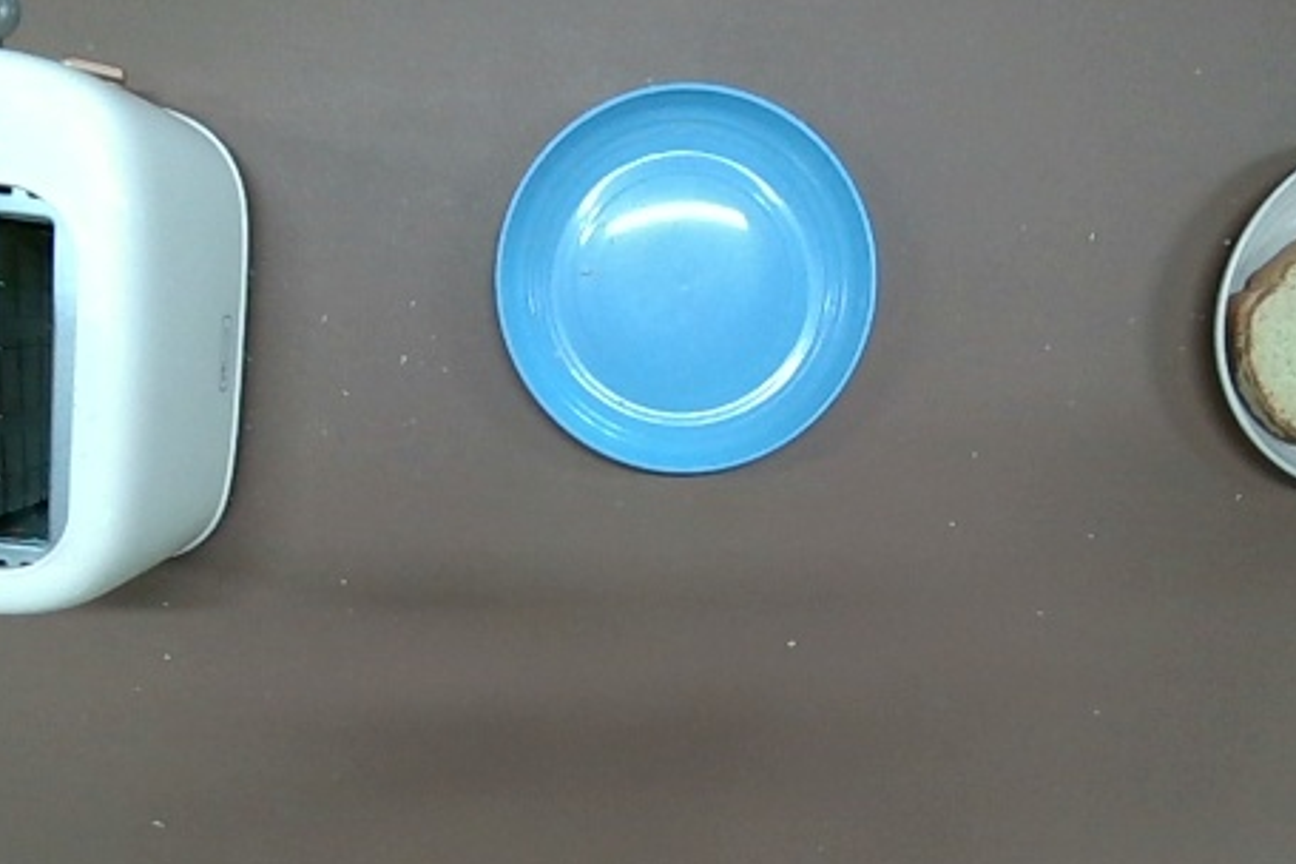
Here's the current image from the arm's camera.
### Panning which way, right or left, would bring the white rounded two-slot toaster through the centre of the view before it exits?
left

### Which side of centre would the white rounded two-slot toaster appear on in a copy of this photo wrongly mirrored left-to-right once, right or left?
right

